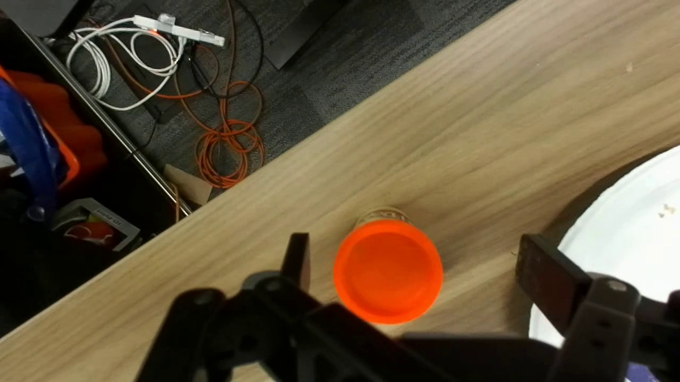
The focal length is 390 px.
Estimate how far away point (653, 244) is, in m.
0.22
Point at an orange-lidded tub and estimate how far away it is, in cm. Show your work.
Position in the image: (388, 271)
Endpoints: (348, 234), (426, 310)
Span in the image = √((426 − 348)² + (310 − 234)²) = 109 px
Physical span ≈ 5.2 cm
Distance = focal length × physical span / span in the image = 390 × 5.2 / 109 = 18.6 cm
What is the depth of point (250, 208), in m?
0.24
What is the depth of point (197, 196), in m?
1.38
